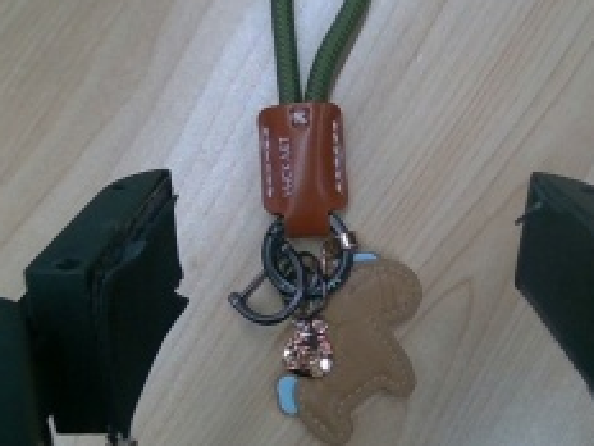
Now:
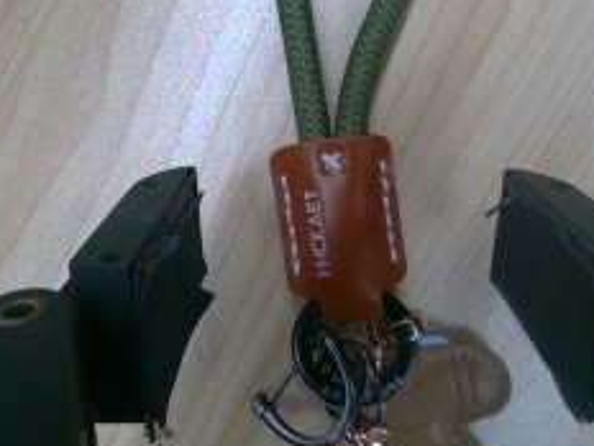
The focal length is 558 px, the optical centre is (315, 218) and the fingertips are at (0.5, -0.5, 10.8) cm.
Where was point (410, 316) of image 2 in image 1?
[347, 232]
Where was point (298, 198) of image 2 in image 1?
[274, 143]
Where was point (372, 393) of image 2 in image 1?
[317, 289]
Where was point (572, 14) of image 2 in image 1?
[471, 39]
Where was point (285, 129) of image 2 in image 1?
[270, 102]
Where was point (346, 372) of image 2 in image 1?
[300, 274]
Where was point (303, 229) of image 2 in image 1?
[276, 164]
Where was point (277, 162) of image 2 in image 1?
[263, 119]
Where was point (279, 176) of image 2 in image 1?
[263, 129]
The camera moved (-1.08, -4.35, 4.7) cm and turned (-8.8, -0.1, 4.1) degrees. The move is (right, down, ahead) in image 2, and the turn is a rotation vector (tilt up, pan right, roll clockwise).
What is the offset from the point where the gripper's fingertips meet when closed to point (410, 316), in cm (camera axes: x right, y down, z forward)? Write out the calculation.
In image 1: (347, 232)
Lens distortion: small
Without the rotation = (347, 232) rotated by (8.8, 0.1, -4.1) degrees = (346, 144)
Shift in y = 144 - 316 = -172 px
Pixels from centre = 144 - 218 = -74 px
Depth = (focal length × move down - pixels from centre × move ahead) / shift = (558 × (-4.35) - (-74) × 4.7) / (-172) = (-2427.3 - (-347.8)) / (-172) = -2079.5 / (-172) = 12.1 cm
Right of the camera = (x - centre x) × depth / focal length = (410 - 315) × 12.1 / 558 = 2.1 cm
Down from the camera = (y - centre y) × depth / focal length = (316 - 218) × 12.1 / 558 = 2.1 cm
Offset = (right, down, depth) - fingertips = (2.1, 2.1, 12.1) - (0.5, -0.5, 10.8) = (1.6, 2.6, 1.3) cm
Between the fingers? no
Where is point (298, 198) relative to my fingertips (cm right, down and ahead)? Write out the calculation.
In image 1: (274, 143)
Lens distortion: small
Without the rotation = (274, 143) rotated by (8.8, 0.1, -4.1) degrees = (265, 57)
Shift in y = 57 - 198 = -141 px
Pixels from centre = 57 - 218 = -161 px
Depth = (focal length × move down - pixels from centre × move ahead) / shift = (558 × (-4.35) - (-161) × 4.7) / (-141) = (-2427.3 - (-756.7)) / (-141) = -1670.6 / (-141) = 11.8 cm
Right of the camera = (x - centre x) × depth / focal length = (298 - 315) × 11.8 / 558 = -0.4 cm
Down from the camera = (y - centre y) × depth / focal length = (198 - 218) × 11.8 / 558 = -0.4 cm
Offset = (right, down, depth) - fingertips = (-0.4, -0.4, 11.8) - (0.5, -0.5, 10.8) = (-0.9, 0.1, 1.0) cm
Between the fingers? maybe
